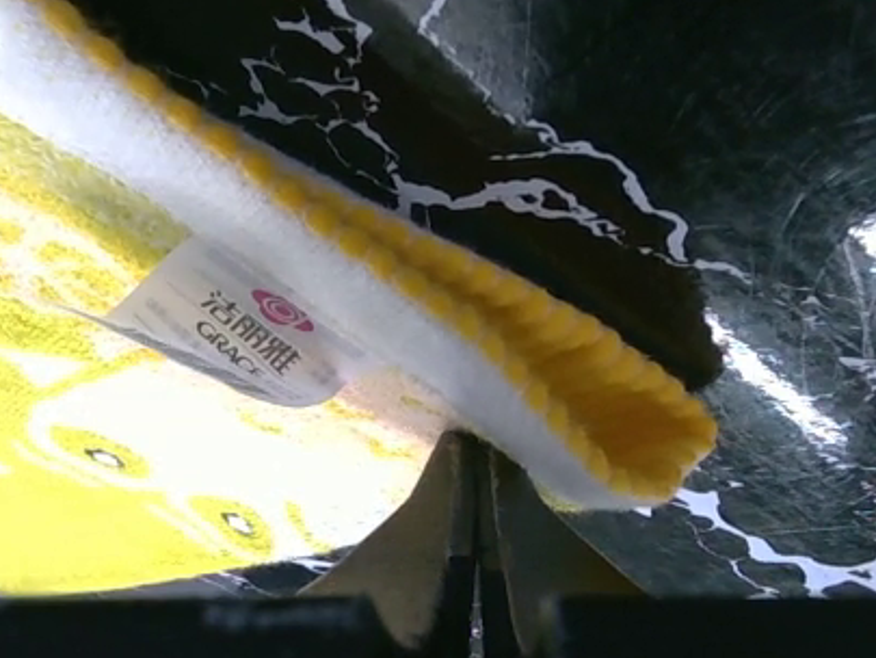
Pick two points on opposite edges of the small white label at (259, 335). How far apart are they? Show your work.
Actual span ≈ 3.2 cm
Edge pixels: (147, 279), (350, 380)
Span in the image = √((350 − 147)² + (380 − 279)²) = 227 px
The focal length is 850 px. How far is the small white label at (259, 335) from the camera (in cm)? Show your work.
Distance = focal length × actual span / span in the image = 850 × 3.2 / 227 = 12.0 cm
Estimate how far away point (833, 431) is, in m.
0.12
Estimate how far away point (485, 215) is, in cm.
10.5
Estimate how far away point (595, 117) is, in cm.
8.9
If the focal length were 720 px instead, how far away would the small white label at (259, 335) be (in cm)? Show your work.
Distance = focal length × actual span / span in the image = 720 × 3.2 / 227 = 10.1 cm
